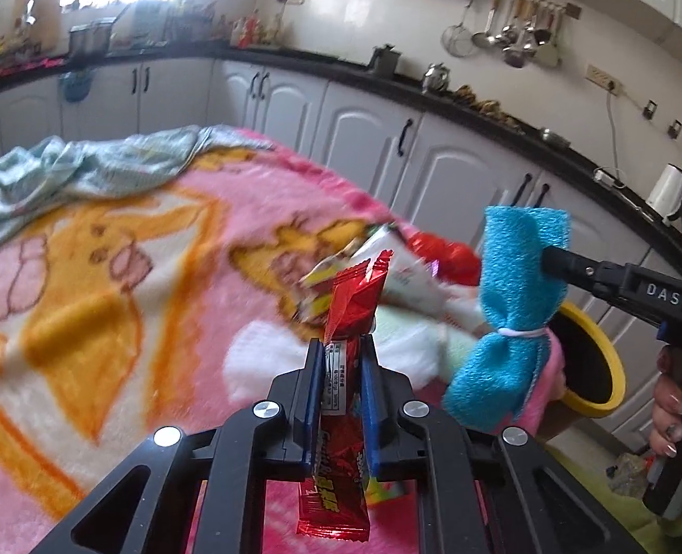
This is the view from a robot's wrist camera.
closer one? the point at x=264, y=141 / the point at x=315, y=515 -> Closer: the point at x=315, y=515
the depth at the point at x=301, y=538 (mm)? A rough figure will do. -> I'd estimate 145 millimetres.
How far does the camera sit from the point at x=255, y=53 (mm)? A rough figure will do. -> Maybe 1151 millimetres.
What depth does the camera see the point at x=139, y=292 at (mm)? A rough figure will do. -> Somewhere near 251 millimetres.
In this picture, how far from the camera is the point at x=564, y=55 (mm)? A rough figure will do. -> About 844 millimetres.
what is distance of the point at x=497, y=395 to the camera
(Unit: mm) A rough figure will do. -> Depth: 180 millimetres.
